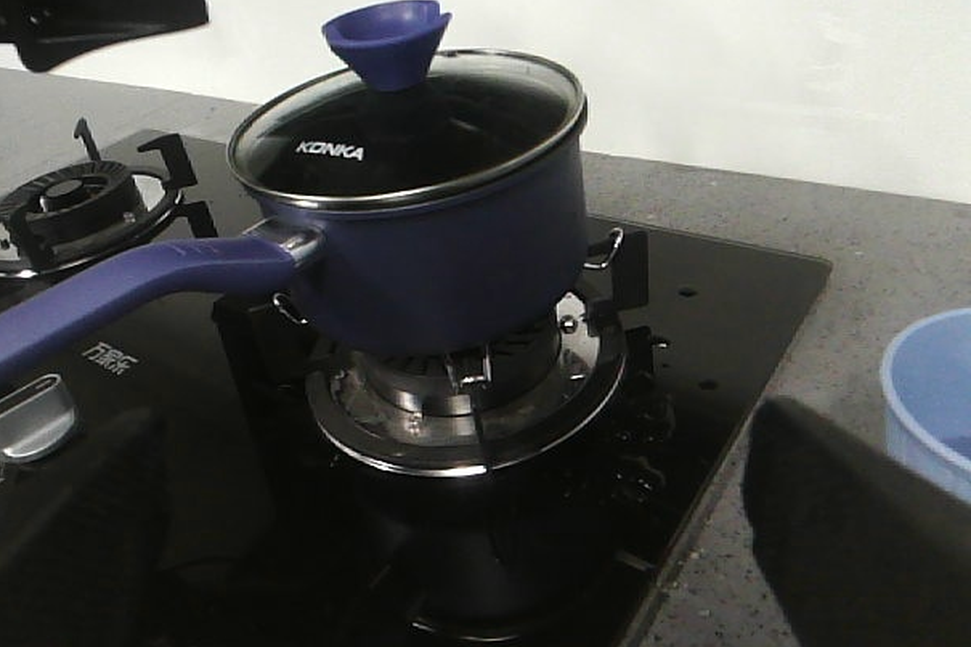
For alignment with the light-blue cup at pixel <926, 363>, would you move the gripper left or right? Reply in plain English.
With the gripper as reference, the light-blue cup at pixel <926, 363> sits to the right.
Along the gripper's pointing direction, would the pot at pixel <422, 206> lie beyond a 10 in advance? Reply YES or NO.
NO
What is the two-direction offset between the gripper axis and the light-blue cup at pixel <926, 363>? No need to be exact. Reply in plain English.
To line the gripper up with the light-blue cup at pixel <926, 363> in its own frame, it should move 16 cm right and 6 cm down.
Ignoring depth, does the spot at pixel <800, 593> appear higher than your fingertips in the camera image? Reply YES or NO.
NO.
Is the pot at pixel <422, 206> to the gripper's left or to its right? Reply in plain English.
With respect to the fingers, the pot at pixel <422, 206> is located on the left.
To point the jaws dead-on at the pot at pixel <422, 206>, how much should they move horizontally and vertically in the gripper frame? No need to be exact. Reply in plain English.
To center the pot at pixel <422, 206> on the tool axis, the gripper moves 1 cm left and 2 cm down.
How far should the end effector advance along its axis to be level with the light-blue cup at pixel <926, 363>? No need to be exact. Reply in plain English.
Moving straight along its axis, the tool tip reaches the level of the light-blue cup at pixel <926, 363> after 14 cm.
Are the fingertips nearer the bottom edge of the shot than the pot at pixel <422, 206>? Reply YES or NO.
YES.
